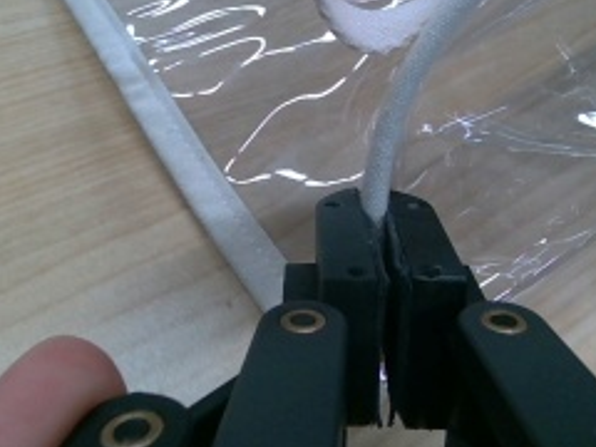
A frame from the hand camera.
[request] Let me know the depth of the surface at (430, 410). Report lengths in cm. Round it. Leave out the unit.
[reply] 8
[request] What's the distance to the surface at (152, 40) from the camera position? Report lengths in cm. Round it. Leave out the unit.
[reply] 17
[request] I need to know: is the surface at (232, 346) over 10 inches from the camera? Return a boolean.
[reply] false
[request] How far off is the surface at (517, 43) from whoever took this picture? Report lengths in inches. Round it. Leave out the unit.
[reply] 7
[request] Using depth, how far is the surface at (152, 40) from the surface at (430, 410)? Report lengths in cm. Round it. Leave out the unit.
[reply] 14
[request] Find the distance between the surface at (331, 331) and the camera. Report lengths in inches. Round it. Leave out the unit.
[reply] 3
